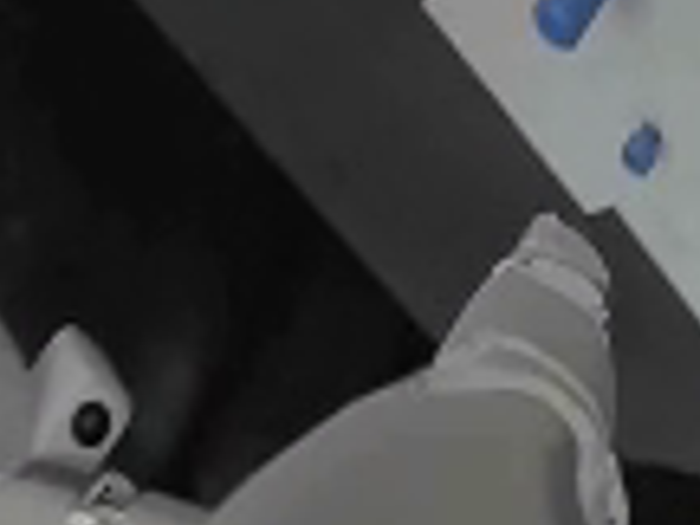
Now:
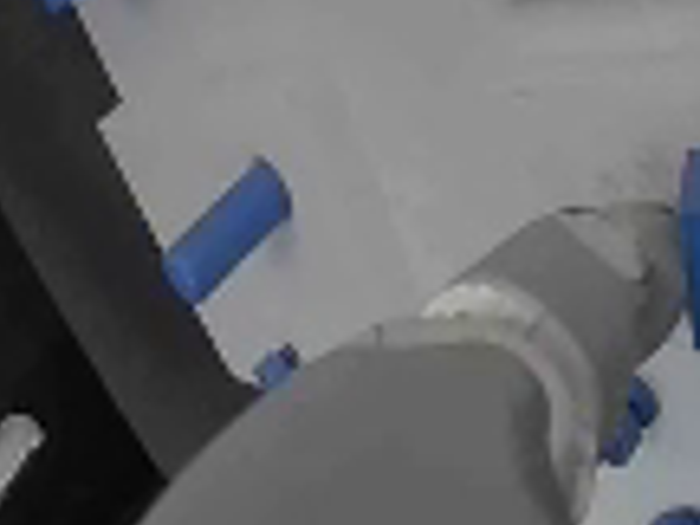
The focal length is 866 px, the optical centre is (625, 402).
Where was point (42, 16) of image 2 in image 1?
out of view
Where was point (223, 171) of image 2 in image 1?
out of view
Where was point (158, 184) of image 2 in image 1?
[497, 23]
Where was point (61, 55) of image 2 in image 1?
out of view
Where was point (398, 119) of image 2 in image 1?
out of view
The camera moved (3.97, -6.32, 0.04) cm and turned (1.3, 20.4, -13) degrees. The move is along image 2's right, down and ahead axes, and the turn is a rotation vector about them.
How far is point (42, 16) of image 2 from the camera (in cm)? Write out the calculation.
Same point in image 1: out of view, so can't triangulate
Depth by eye ~ 30.1 cm
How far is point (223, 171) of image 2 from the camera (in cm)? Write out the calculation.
Same point in image 1: out of view, so can't triangulate
Depth by eye ~ 24.4 cm
